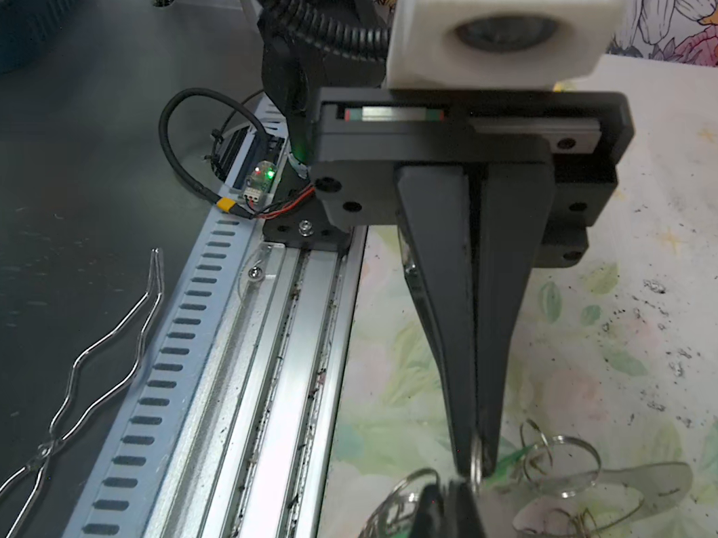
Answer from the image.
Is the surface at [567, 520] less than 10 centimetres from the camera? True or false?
false

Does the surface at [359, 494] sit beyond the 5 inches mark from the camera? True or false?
true

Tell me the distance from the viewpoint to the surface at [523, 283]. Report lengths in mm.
118

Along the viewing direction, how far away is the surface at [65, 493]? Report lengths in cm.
29.2

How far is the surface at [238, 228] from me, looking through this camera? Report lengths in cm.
39.9

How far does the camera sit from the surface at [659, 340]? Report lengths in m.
0.313

